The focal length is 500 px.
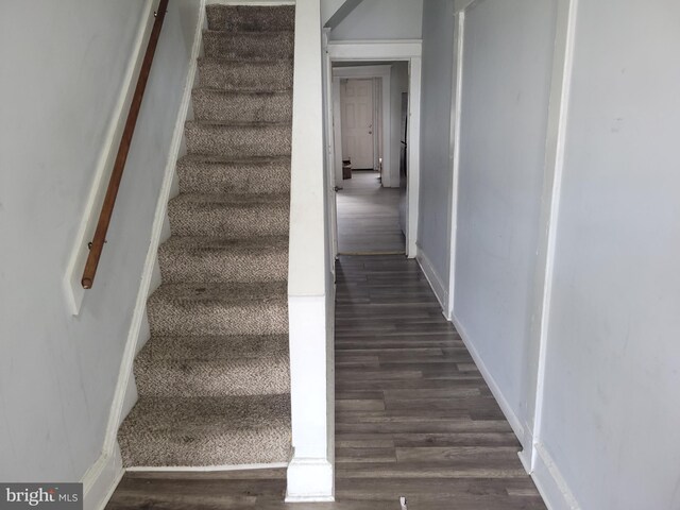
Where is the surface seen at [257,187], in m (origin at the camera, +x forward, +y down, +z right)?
(3.00, -0.41, -0.50)

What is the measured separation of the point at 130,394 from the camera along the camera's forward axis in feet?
7.20

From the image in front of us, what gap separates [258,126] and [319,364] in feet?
6.08

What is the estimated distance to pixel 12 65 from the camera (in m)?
1.45

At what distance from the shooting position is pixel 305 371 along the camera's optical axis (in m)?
1.87

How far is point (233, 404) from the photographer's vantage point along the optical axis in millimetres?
2268

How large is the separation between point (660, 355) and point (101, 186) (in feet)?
6.37

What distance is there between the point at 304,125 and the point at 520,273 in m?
1.18

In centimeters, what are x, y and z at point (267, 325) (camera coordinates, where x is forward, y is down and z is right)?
(246, 35, -36)

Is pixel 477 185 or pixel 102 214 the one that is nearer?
pixel 102 214

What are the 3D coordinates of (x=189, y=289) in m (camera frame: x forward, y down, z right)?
(2.54, 0.18, -0.77)

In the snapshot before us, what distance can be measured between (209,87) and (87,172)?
1.75 meters

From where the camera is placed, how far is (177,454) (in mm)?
2107

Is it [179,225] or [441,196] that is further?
[441,196]

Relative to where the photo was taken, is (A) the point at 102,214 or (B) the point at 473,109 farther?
(B) the point at 473,109

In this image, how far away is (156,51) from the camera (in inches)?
106

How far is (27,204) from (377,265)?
3.78 meters

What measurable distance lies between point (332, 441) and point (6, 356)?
1.32 m

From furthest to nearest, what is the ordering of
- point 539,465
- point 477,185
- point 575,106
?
point 477,185, point 539,465, point 575,106

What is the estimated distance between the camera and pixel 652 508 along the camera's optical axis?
129cm

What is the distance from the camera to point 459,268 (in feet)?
11.1

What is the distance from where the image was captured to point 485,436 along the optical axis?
2.33 m

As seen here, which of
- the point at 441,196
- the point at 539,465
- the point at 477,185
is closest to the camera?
the point at 539,465
